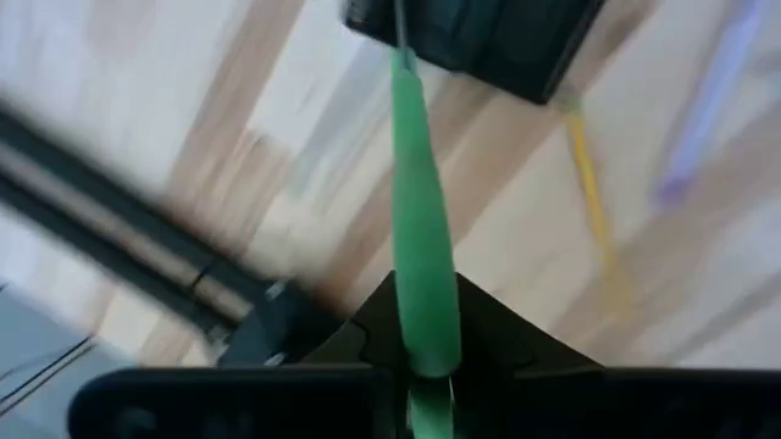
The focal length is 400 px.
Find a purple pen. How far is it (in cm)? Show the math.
Pixel: (727, 62)
Edge pixels: (696, 93), (724, 105)
Size in pixels = √((724 − 696)² + (105 − 93)²) = 30 px
True size ≈ 1.8 cm
Distance = focal length × true size ÷ size in pixels = 400 × 1.8 ÷ 30 = 24.0 cm
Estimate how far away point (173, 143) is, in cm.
30.0
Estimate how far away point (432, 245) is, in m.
0.073
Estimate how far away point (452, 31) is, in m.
0.230
